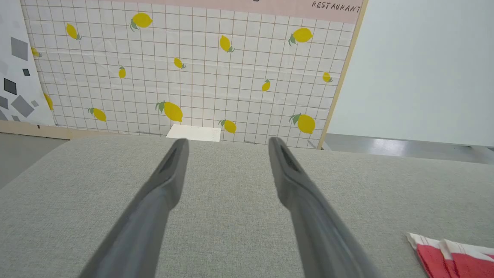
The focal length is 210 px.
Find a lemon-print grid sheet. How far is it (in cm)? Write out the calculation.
Position in the image: (212, 84)
Edges: (35, 60), (336, 84)
Size in the image = √((336 - 35)² + (84 - 60)²) = 302 px
Physical size ≈ 124.4 cm
Depth = focal length × physical size / size in the image = 210 × 124.4 / 302 = 86.5 cm
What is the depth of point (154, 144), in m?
0.411
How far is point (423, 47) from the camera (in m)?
0.919
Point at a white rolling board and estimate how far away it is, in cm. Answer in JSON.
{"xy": [418, 95], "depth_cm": 101.7}
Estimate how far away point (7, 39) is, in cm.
80.6
